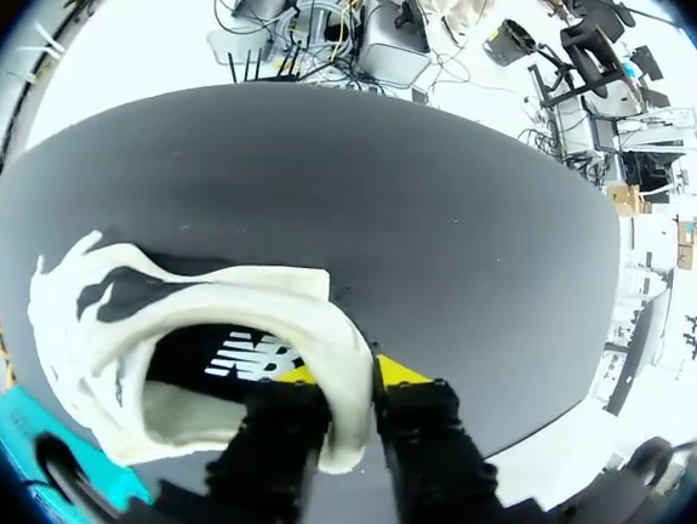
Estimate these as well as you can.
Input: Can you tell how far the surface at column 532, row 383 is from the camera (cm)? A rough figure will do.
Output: 24 cm
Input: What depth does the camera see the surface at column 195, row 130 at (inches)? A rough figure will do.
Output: 6 in
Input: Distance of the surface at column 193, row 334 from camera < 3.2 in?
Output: nope
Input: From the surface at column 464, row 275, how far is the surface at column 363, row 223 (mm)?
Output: 98 mm
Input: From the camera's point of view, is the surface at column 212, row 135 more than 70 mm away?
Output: yep
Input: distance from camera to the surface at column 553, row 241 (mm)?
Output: 222 mm
